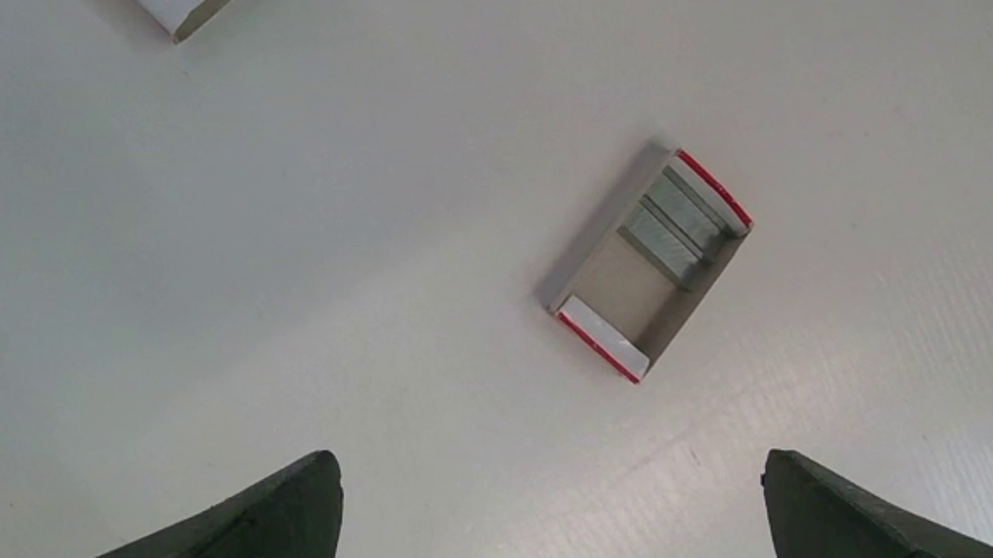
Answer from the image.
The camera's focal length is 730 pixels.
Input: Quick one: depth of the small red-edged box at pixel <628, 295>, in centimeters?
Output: About 24.3cm from the camera.
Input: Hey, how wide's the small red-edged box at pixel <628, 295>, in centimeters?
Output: 4.3cm wide.
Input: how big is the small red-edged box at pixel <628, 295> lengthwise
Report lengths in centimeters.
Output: About 6.9cm, I think.
